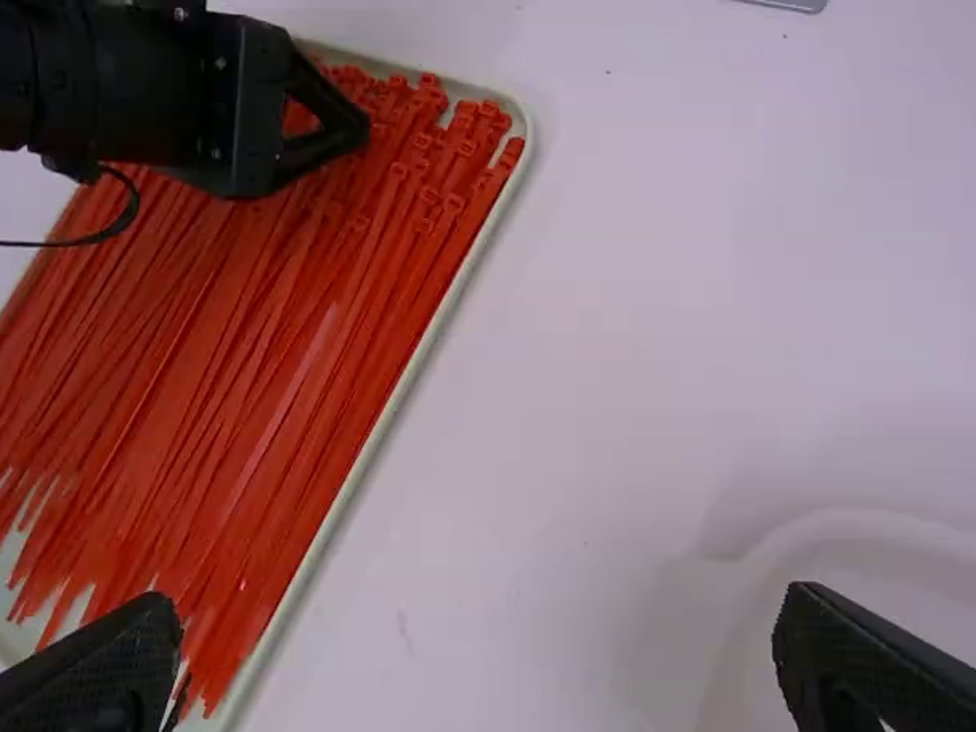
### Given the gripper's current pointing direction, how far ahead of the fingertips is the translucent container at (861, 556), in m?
0.106m along the approach axis.

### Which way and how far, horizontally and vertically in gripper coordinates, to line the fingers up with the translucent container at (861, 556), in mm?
It's 137mm right and 78mm down.

